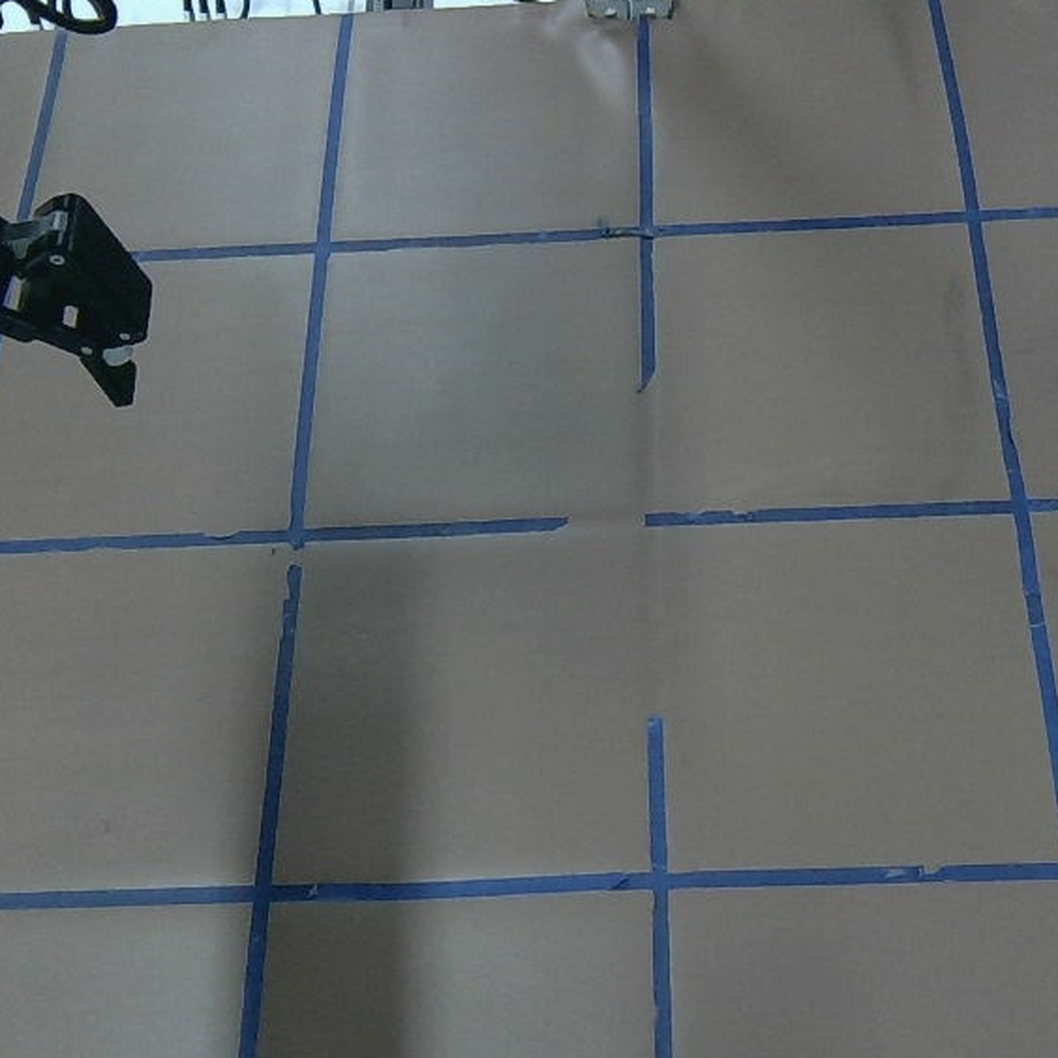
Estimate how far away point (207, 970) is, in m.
0.78
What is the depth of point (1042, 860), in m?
0.78
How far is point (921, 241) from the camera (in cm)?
96.3
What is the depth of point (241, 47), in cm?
108.7
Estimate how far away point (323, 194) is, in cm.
100.8
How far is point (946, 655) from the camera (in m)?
0.83
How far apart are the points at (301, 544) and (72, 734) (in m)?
0.19
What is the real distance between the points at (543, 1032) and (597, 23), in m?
0.77
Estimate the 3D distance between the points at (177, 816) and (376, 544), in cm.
21.4
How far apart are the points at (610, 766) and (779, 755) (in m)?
0.10
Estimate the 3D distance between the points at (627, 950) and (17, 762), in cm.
40.7
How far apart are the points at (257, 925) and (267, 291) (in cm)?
46.4
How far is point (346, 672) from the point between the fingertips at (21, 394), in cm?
33.4
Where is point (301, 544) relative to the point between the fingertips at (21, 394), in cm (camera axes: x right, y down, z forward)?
3.9, 6.6, 33.1
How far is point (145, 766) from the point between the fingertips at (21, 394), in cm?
34.0
